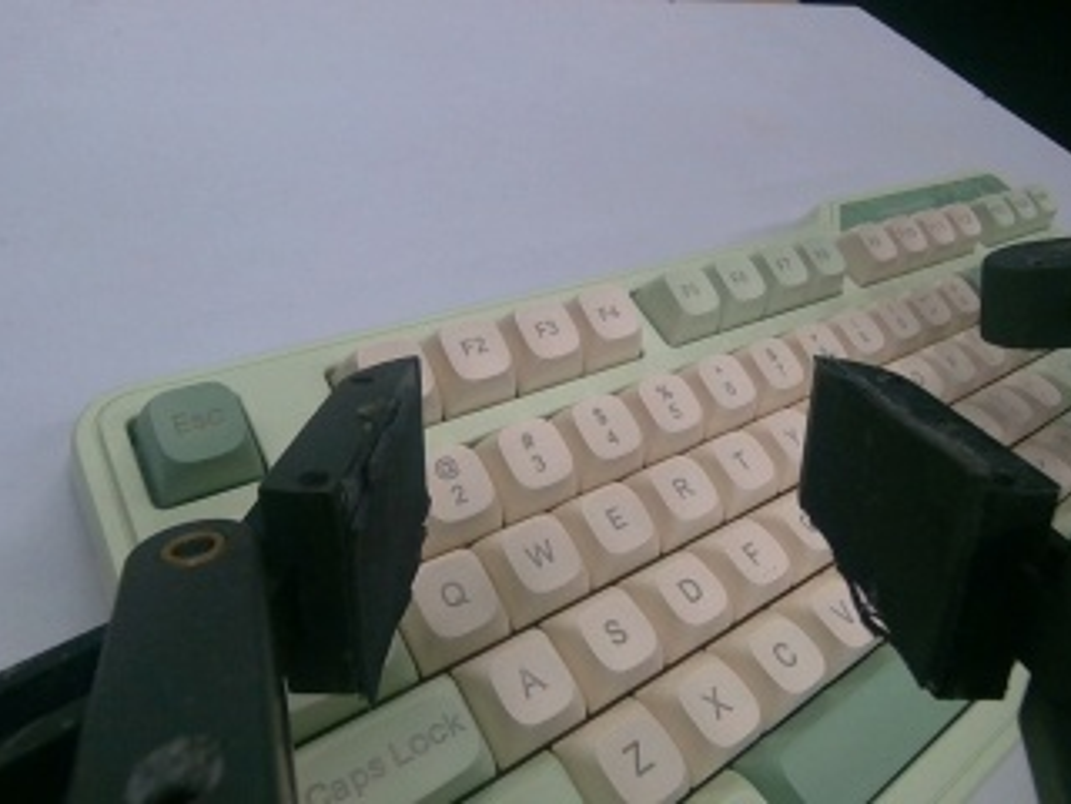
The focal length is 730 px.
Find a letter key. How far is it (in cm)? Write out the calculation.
Pixel: (637, 504)
Opposite edges: (593, 494), (629, 566)
Span in pixels = sqrt((629 - 593)^2 + (566 - 494)^2) = 80 px
Actual span: about 1.6 cm
Distance from the camera = focal length * actual span / span in pixels = 730 * 1.6 / 80 = 14.6 cm
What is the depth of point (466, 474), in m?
0.14
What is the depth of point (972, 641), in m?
0.07
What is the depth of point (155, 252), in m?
0.20
